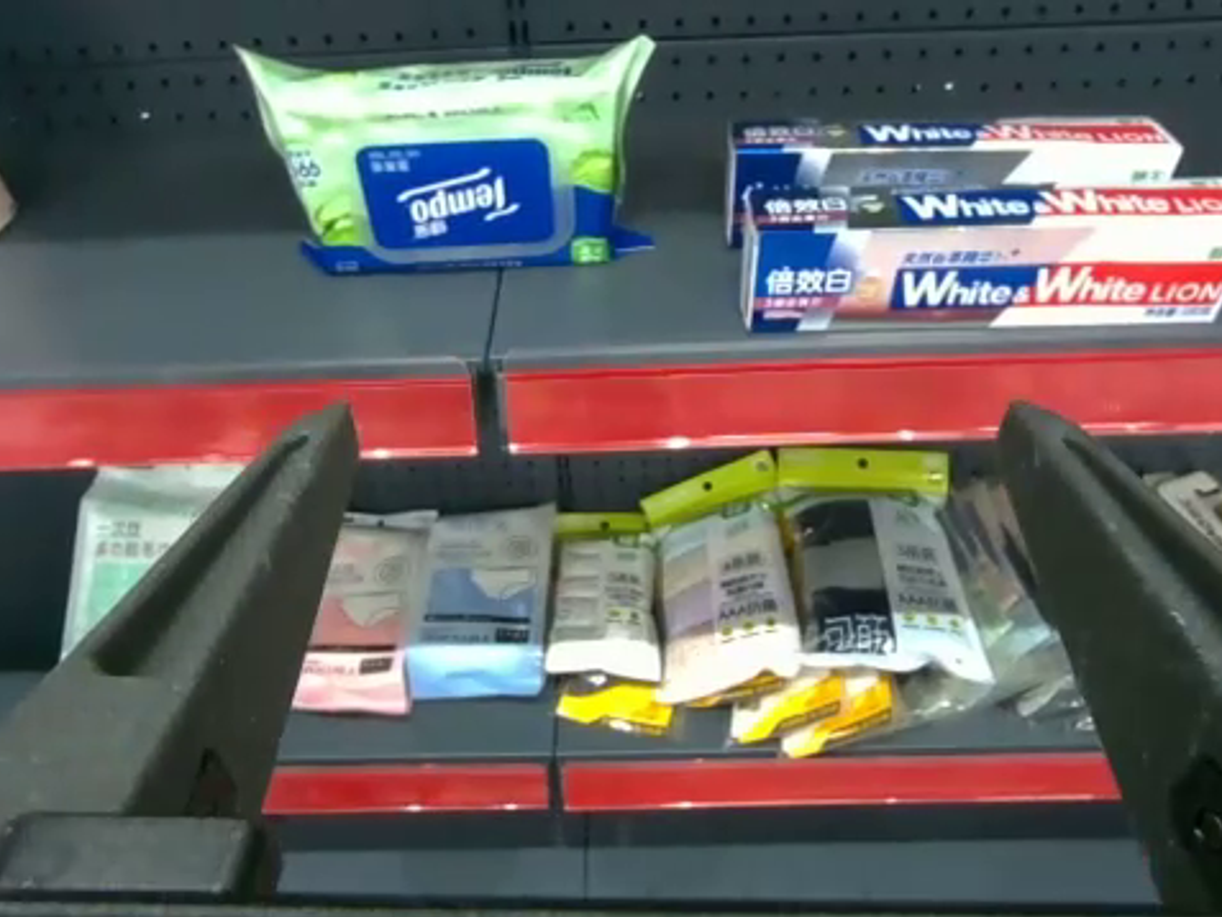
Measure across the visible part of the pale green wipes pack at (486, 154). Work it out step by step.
True size ≈ 16.5 cm
Opposite edges: (285, 160), (623, 151)
Size in the image = √((623 - 285)² + (160 - 151)²) = 338 px
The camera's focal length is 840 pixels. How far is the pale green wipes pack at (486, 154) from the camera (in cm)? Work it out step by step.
Distance from the camera = focal length × true size / size in the image = 840 × 16.5 / 338 = 41.0 cm
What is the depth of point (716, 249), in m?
0.458
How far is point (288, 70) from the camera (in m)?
0.396
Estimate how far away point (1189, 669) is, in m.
0.083
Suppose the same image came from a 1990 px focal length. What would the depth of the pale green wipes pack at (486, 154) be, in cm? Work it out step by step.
Distance from the camera = focal length × true size / size in the image = 1990 × 16.5 / 338 = 97.1 cm
